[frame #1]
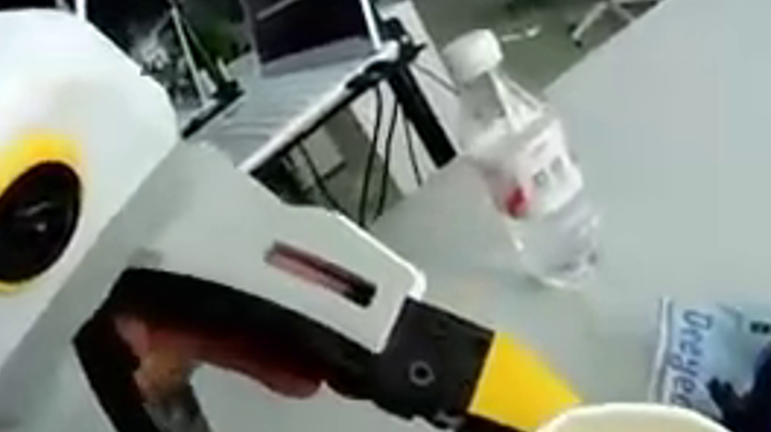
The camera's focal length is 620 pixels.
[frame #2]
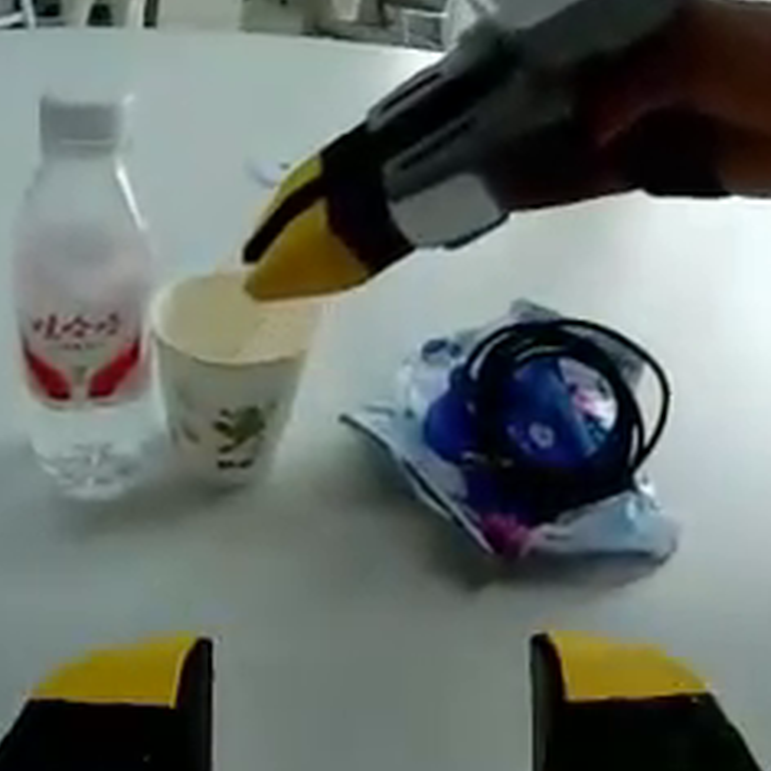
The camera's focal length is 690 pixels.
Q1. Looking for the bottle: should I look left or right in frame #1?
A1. Right

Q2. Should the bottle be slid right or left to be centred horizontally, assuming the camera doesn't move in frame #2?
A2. Right

